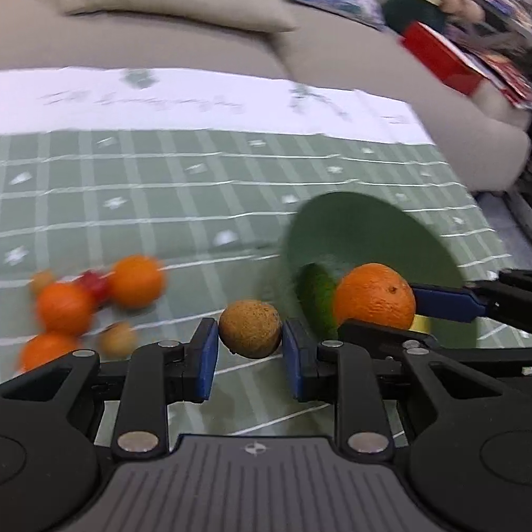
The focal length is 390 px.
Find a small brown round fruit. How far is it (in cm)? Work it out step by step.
Location: (250, 329)
Edge pixels: (249, 299), (249, 358)
Size in the image = 358 − 299 = 59 px
True size ≈ 2.3 cm
Distance = focal length × true size / size in the image = 390 × 2.3 / 59 = 15.2 cm
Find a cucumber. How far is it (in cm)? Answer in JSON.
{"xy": [319, 299], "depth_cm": 31.4}
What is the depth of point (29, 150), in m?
0.360
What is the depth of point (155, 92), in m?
0.492
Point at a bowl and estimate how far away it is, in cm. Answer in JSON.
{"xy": [358, 231], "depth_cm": 36.9}
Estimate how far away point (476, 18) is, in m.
1.063
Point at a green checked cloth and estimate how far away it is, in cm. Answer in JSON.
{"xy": [95, 210], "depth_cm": 33.7}
